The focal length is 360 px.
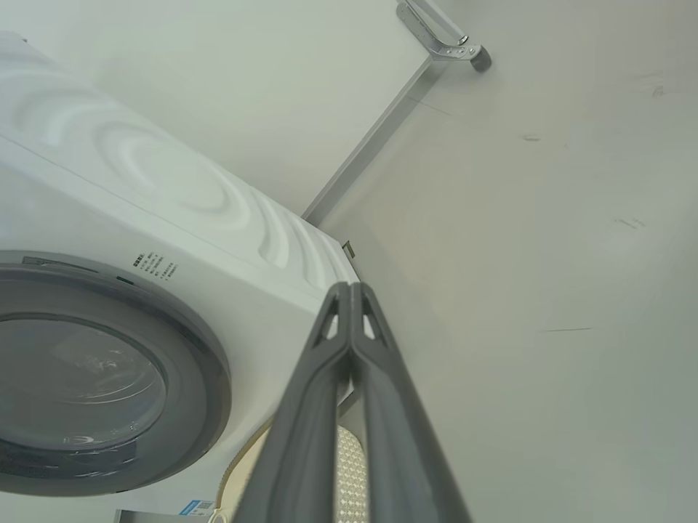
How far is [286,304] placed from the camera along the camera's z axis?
1.669 ft

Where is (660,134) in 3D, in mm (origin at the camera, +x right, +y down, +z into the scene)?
(408, -168, 479)

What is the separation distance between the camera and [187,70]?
2.742ft

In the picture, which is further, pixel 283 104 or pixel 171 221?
pixel 283 104

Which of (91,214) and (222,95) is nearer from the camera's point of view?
(91,214)

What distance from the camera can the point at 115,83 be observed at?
810mm

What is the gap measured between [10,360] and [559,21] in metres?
1.135

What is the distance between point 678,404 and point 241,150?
96.4cm

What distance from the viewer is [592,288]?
44.9 cm

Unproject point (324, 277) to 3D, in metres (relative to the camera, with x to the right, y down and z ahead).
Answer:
(-0.050, 0.030, 0.694)

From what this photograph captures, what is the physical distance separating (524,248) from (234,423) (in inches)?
21.94

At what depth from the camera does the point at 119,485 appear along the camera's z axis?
21.78 inches

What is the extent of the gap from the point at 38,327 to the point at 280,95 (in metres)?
0.727

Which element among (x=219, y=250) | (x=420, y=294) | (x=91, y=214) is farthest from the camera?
(x=420, y=294)

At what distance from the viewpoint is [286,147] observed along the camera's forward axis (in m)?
0.977

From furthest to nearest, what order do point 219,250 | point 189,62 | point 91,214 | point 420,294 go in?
point 189,62
point 420,294
point 219,250
point 91,214

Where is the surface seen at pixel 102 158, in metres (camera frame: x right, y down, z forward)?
(-0.331, -0.138, 0.470)

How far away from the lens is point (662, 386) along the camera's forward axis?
1.139ft

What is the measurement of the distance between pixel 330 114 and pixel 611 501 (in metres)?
0.944

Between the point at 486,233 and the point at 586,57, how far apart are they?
359 mm

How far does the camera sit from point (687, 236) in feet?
1.306

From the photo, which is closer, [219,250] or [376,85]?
[219,250]

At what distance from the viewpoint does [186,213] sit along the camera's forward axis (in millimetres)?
514
